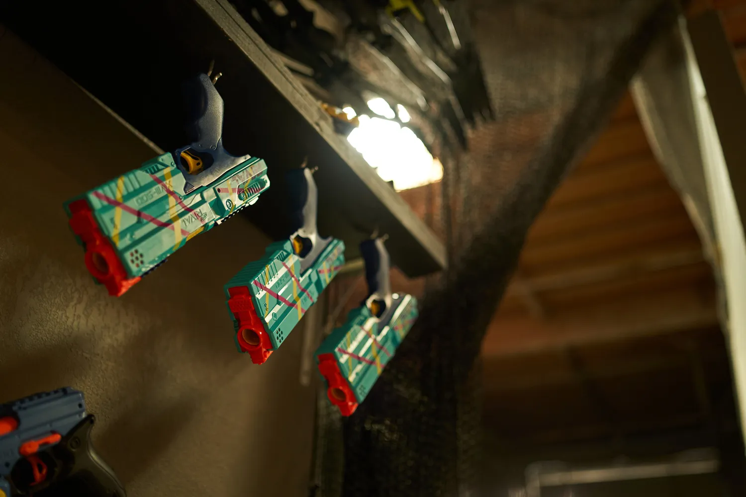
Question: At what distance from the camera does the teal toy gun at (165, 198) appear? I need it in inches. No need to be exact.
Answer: 41 in.

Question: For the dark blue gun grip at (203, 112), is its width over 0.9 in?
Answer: Yes.

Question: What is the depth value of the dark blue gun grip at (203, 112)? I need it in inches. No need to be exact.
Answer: 44 in.

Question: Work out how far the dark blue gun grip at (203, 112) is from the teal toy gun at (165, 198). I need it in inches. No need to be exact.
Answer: 5 in.

